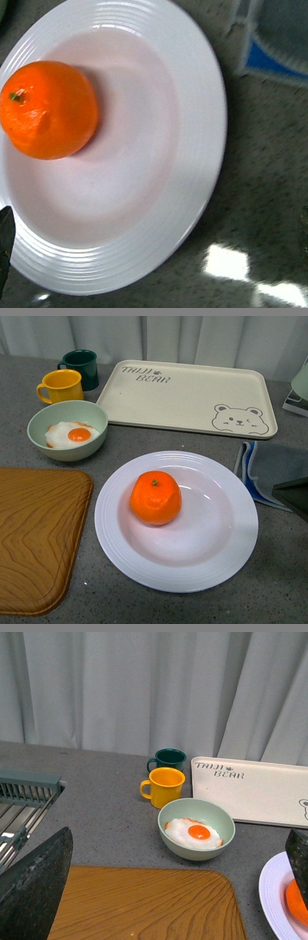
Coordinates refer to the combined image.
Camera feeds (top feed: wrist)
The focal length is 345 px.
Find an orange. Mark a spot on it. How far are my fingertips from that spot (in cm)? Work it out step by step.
Where the fingertips would meet: pixel (147, 216), depth ≈ 10.0 cm
Orange: pixel (48, 109), depth ≈ 23.0 cm
Forward = object depth - fingertip depth = 23.0 - 10.0 = 13.0 cm
Right of the fingertips ≈ -5.6 cm
Down from the fingertips ≈ -4.2 cm
Total distance = √(forward² + right² + down²) = √(13.0² + (-5.6)² + (-4.2)²) = 14.8 cm
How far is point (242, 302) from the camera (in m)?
0.196
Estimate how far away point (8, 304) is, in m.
0.289
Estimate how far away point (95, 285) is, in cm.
21.0
